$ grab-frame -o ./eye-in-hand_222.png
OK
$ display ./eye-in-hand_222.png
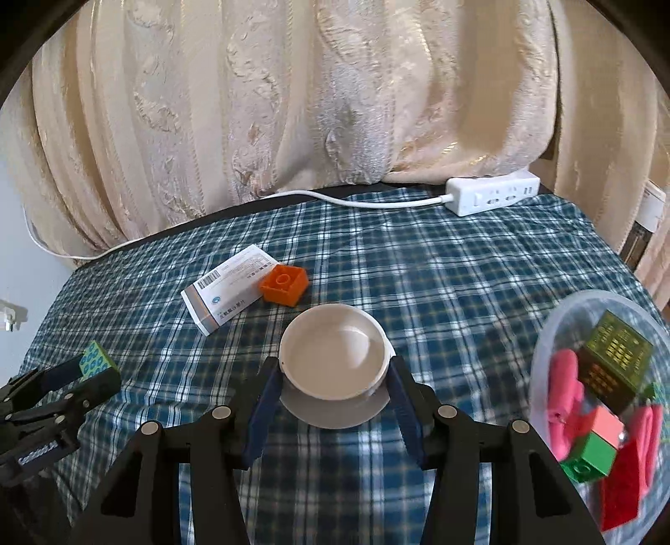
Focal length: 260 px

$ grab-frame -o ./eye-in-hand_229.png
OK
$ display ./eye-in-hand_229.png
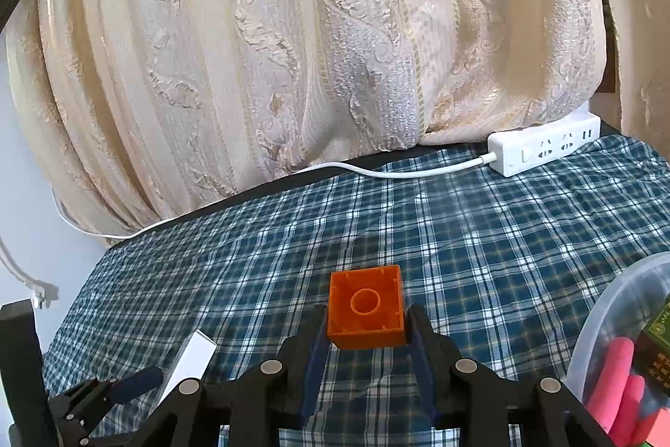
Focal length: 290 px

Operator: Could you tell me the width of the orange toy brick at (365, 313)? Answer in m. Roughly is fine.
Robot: About 0.03 meters, judging by the image.
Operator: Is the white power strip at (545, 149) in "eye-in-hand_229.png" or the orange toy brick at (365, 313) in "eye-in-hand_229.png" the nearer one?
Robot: The orange toy brick is closer.
